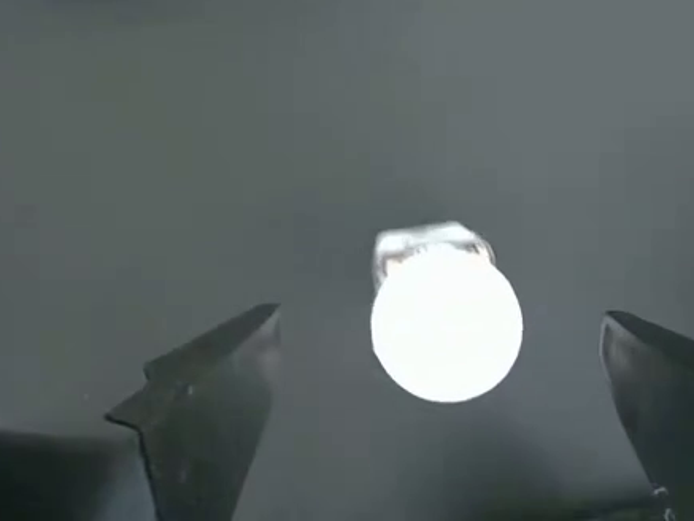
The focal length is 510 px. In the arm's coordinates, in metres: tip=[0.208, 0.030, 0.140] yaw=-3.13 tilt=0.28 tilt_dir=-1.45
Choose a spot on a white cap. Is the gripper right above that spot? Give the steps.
White cap: pixel (447, 328)
Spot straight below the gripper: (438, 289)
Error right in the picture ≈ 0.003 m
Error up in the picture ≈ -0.011 m
Picture right, in the arm's axes = (cos(yaw), sin(yaw)) = (cos(-3.13), sin(-3.13)) = (-1.000, -0.012)
Picture up, in the arm's axes = (-sin(yaw), cos(yaw)) = (0.012, -1.000)
Move = error right · picture right + error up · picture up = 0.003 · (-1.000, -0.012) + (-0.011) · (0.012, -1.000) = (-0.003, 0.011) m
Goal = tip + move = (0.208, 0.030) + (-0.003, 0.011) = (0.205, 0.041) m
Length of the move = √((-0.003)² + 0.011²) = 0.011 m
Lined up (within 0.02 m)? 0.011 < 0.02, so yes
